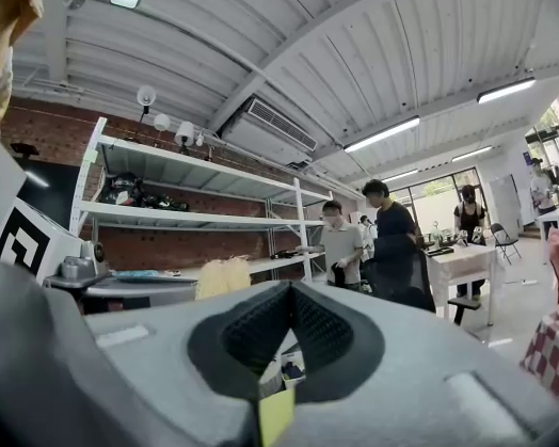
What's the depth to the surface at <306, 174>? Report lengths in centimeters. Maybe 315.8 cm.
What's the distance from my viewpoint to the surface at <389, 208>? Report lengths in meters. Approximately 1.229 m.
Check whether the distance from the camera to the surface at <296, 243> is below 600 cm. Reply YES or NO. YES
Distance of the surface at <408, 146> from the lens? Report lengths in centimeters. Depth: 284.4 cm.
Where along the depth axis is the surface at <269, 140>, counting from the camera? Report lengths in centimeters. I'd estimate 206.3 cm.
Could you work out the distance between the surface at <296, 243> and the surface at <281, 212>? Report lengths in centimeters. That's roughly 60.7 cm.
